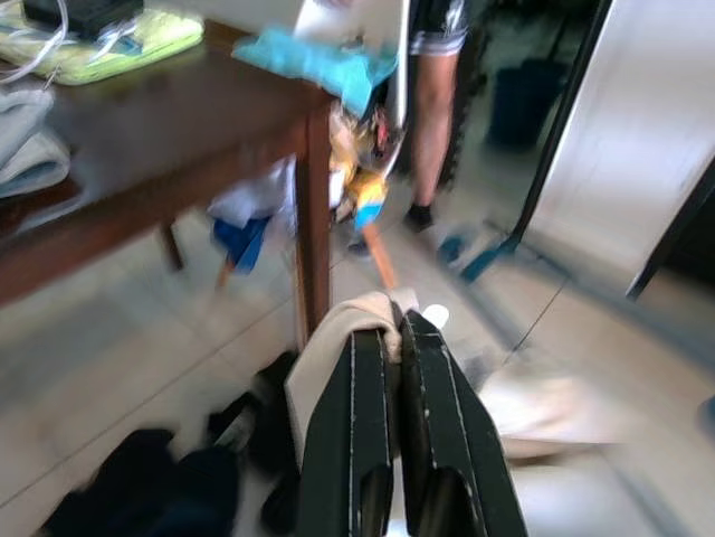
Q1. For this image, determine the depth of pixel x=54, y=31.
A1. Somewhere near 707 mm.

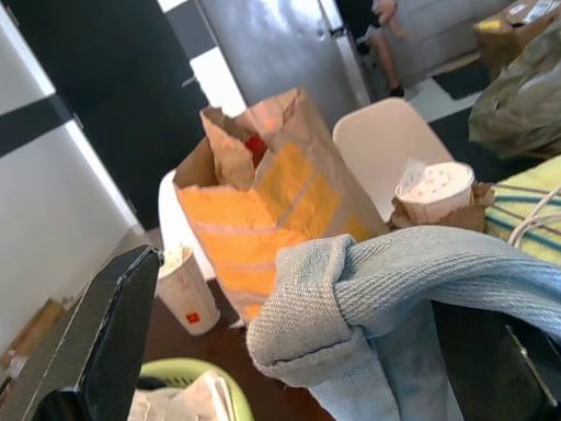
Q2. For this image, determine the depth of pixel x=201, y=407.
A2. Somewhere near 422 mm.

